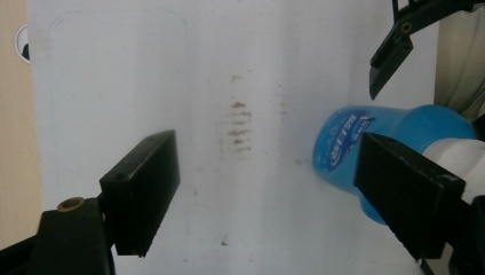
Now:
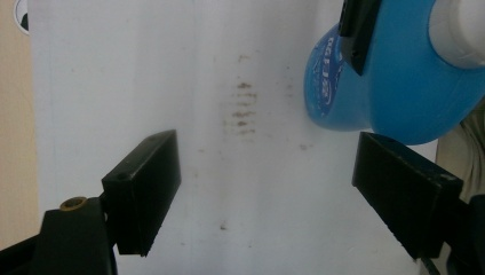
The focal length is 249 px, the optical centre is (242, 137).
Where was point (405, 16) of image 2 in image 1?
moved
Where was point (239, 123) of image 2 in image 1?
[235, 141]
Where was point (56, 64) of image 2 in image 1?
[57, 91]
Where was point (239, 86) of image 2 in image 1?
[234, 106]
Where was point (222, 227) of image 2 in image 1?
[223, 243]
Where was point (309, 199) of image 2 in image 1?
[306, 212]
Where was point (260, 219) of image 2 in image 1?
[259, 233]
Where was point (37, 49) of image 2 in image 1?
[38, 78]
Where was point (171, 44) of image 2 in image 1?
[166, 67]
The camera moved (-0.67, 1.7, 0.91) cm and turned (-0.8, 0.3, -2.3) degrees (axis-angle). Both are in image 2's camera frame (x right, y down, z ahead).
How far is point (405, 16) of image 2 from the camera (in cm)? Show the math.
In image 1: it moved, so can't triangulate
Estimated depth ~ 10.1 cm
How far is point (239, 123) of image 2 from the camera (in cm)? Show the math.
In image 1: (235, 141)
Lens distortion: small
Corrected for the turn = (235, 141) rotated by (0.8, -0.3, 2.3) degrees = (234, 137)
Parallax in y = 137 - 123 = 14 px
Pixels from centre = 137 - 137 = 0 px
Depth = (focal length * move down - pixels from centre * move ahead) / parallax = (249 * 1.7 - 0 * 0.91) / 14 = (423.3 - 0) / 14 = 423.3 / 14 = 30.2 cm
